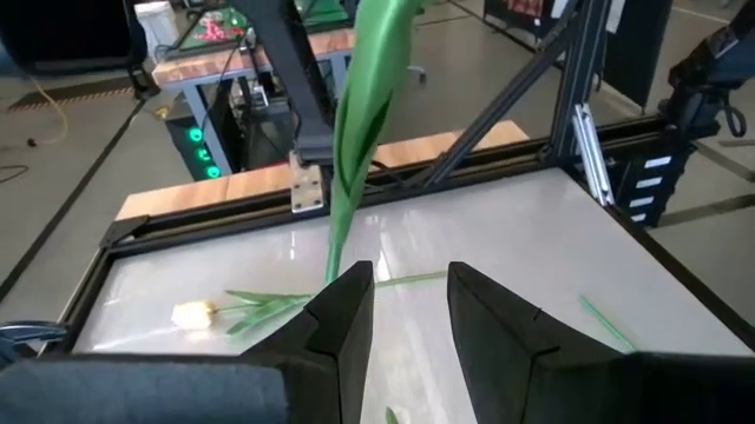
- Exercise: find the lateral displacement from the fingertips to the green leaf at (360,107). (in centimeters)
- 1.5 centimeters to the left
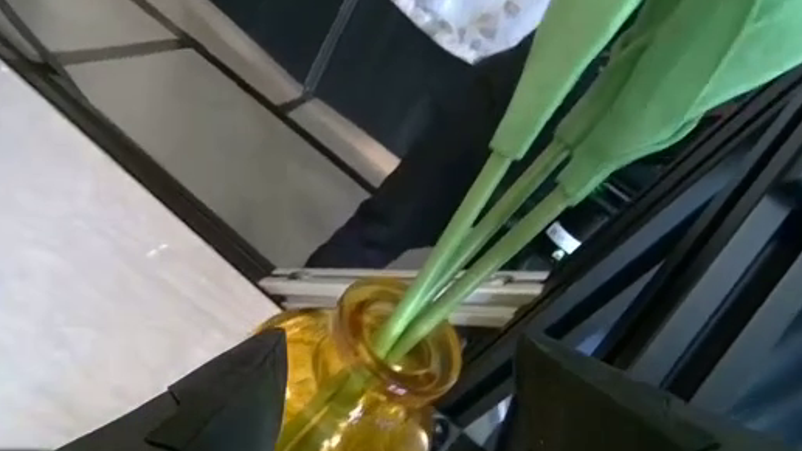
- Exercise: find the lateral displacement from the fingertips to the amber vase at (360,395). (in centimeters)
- 1.1 centimeters to the left
